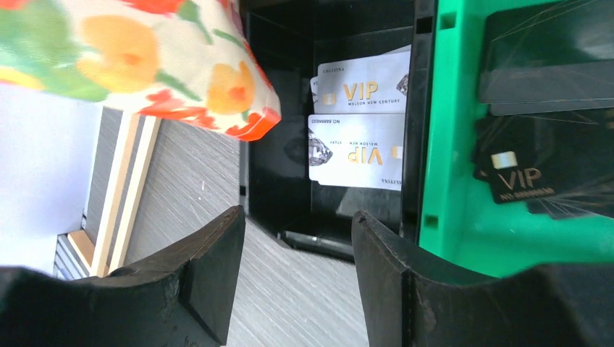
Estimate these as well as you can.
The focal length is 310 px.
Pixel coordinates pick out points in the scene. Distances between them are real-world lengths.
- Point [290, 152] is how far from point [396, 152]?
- ~7.8 cm
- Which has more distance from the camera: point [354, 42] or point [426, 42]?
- point [354, 42]
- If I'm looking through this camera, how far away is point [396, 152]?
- ~21.8 cm
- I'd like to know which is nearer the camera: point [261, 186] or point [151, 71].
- point [151, 71]
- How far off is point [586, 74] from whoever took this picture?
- ~16.0 cm
